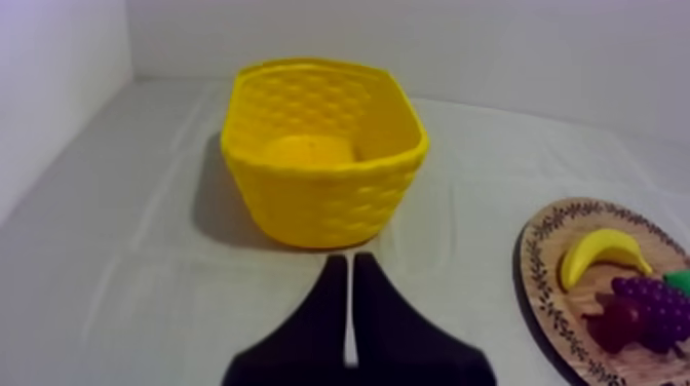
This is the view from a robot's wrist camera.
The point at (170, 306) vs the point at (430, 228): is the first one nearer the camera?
Yep

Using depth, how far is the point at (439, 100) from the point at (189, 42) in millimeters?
474 millimeters

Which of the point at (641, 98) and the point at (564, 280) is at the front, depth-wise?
The point at (564, 280)

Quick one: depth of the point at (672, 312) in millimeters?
290 millimeters

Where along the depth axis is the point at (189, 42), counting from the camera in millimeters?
645 millimeters

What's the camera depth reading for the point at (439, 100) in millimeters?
708 millimeters

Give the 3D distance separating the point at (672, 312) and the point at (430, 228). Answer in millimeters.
295 millimeters

